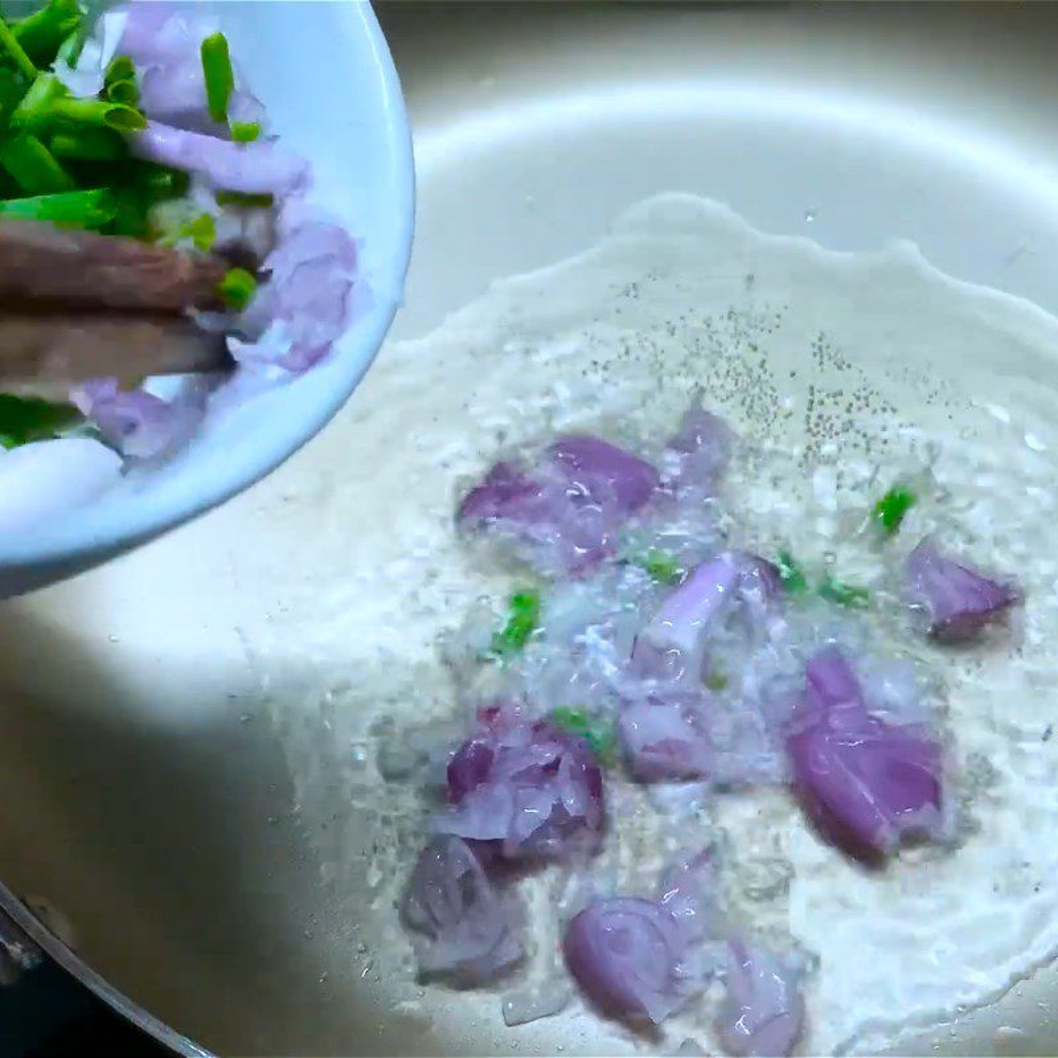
<question>Not the length, the width: how wide is the purple onion piece near 861,767? Use a full sentence.</question>
<answer>The estimated width of the purple onion piece near 861,767 is 26 mm.</answer>
<question>What would a ruler say the purple onion piece near 861,767 is, lengthwise? Use a full sentence.</question>
<answer>The real-world length of the purple onion piece near 861,767 comes to approximately 36 mm.</answer>
